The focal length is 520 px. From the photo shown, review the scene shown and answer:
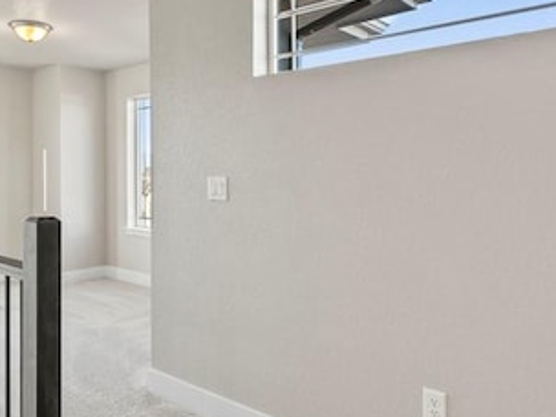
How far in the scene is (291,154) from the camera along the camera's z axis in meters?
2.31

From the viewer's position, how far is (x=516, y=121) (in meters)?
1.79

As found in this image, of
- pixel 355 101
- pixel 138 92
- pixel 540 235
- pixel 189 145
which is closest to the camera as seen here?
pixel 540 235

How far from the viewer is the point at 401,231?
2041mm

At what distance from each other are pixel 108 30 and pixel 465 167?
11.1ft

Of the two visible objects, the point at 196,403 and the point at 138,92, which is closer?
the point at 196,403

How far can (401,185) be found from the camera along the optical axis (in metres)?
2.03

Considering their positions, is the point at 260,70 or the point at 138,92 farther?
the point at 138,92

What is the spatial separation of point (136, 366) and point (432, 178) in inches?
88.1

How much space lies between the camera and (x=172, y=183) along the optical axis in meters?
2.76

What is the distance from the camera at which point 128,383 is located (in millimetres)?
3012

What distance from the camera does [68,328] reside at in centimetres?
400

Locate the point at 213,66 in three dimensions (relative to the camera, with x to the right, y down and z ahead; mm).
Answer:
(-335, -721, 2543)

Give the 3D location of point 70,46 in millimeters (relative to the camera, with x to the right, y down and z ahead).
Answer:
(-2032, -1581, 4703)

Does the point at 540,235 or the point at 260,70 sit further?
the point at 260,70

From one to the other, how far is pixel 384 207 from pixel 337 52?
0.69 meters

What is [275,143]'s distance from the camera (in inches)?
92.8

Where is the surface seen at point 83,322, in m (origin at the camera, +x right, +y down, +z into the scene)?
(-1.60, 0.93, 4.14)

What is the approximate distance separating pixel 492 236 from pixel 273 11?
4.49ft

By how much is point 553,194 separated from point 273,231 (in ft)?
3.59

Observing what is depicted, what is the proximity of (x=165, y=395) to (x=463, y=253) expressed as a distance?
1768 mm

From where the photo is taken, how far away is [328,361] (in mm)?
2261

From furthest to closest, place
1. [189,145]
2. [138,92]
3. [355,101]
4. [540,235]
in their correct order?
1. [138,92]
2. [189,145]
3. [355,101]
4. [540,235]
